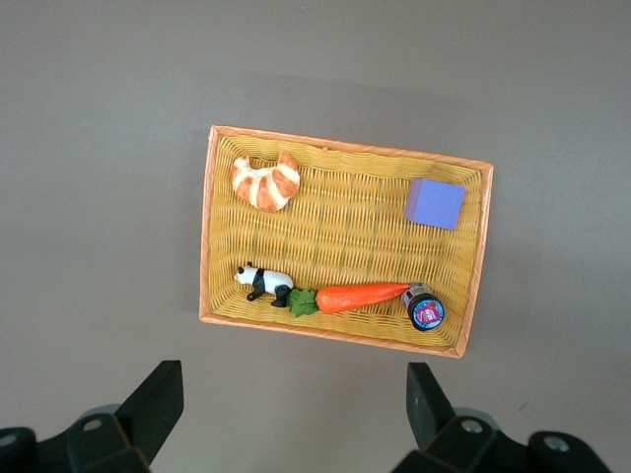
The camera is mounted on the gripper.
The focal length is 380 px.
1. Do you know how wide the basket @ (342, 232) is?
0.276 metres
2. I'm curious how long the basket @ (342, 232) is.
0.395 metres
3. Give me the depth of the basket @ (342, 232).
0.594 metres
